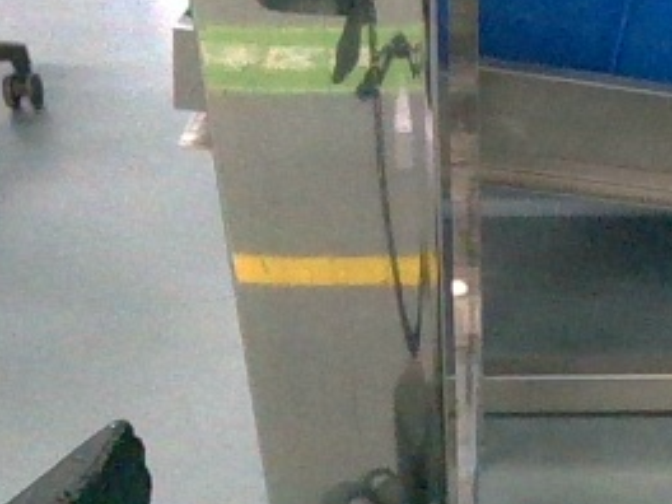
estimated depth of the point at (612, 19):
0.810 meters
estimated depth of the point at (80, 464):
0.094 meters
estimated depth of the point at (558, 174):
0.850 meters
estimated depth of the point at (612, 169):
0.839 meters
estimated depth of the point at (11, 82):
1.629 meters
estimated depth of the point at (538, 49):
0.832 meters
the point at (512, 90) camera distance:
0.810 meters
